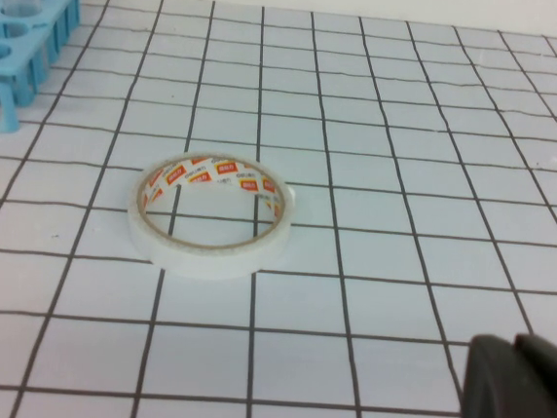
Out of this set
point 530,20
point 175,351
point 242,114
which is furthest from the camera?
point 530,20

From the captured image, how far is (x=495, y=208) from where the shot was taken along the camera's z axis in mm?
428

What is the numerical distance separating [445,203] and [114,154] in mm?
237

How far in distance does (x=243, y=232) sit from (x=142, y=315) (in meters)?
0.088

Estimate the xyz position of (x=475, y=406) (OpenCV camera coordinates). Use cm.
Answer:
(3.6, 3.6, 10.8)

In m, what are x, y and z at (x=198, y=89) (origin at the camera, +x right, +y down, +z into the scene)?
(-0.067, -0.100, 0.493)

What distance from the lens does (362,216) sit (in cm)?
40.0

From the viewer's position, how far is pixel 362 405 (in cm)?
29.2

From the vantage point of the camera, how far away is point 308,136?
46.4cm

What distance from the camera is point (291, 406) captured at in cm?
28.6

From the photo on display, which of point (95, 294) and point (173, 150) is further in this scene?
point (173, 150)

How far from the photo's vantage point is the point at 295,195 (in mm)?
406

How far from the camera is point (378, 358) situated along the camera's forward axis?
0.315m

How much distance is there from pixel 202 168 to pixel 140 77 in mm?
140

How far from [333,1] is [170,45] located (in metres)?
0.200

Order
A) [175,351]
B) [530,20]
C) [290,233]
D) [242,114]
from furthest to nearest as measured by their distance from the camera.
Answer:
[530,20], [242,114], [290,233], [175,351]

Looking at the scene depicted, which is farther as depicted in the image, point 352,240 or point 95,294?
point 352,240

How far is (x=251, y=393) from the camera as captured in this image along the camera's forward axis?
0.288 metres

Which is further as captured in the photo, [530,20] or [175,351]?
[530,20]

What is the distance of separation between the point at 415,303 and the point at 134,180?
7.81 inches

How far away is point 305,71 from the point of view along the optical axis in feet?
1.782

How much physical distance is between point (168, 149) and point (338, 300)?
172 millimetres

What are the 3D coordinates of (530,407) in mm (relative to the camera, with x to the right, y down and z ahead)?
(36, 28, 85)
